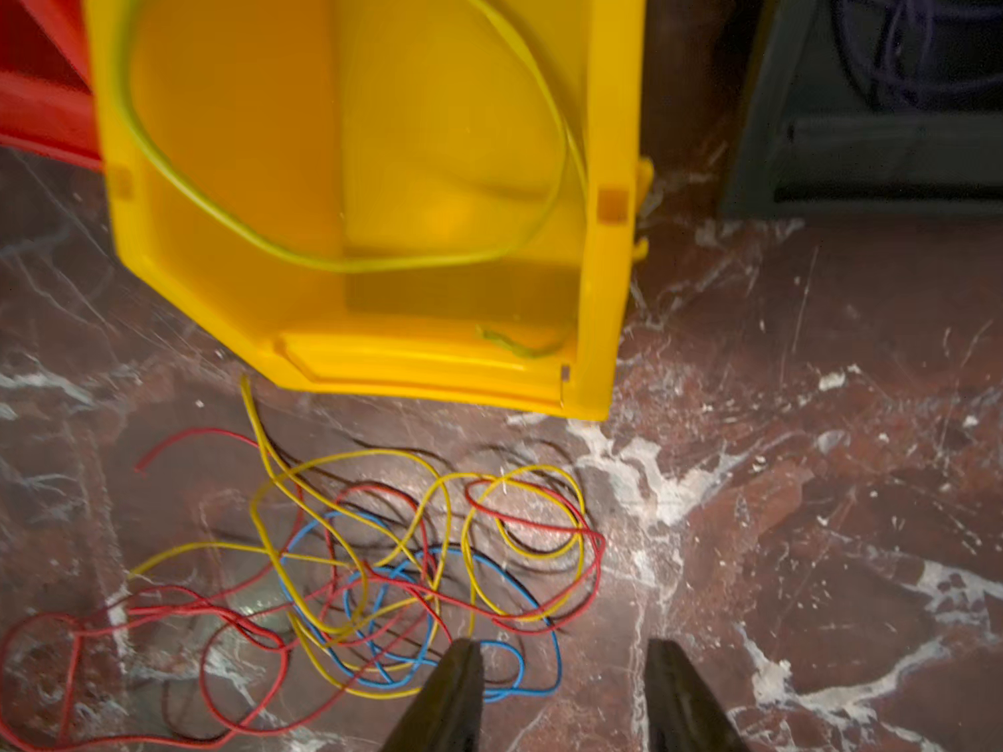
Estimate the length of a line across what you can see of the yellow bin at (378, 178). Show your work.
Physical span ≈ 12.2 cm
Edge pixels: (111, 209), (634, 209)
Apparent span = 634 − 111 = 523 px
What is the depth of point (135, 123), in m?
0.101
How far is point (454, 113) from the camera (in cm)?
16.2
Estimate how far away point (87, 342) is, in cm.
20.4
